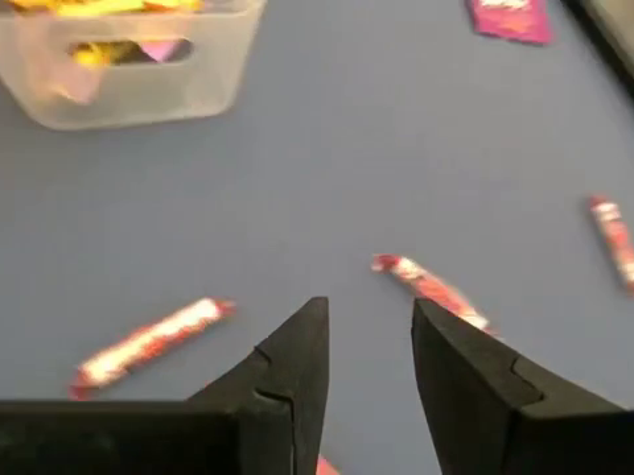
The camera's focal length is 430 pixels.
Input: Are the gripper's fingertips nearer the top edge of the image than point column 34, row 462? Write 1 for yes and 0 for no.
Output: 1.
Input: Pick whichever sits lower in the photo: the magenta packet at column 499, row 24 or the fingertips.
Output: The fingertips.
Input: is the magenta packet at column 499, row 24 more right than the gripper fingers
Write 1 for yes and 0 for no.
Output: 1
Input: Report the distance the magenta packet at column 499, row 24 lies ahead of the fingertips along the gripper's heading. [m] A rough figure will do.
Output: Around 0.36 m.
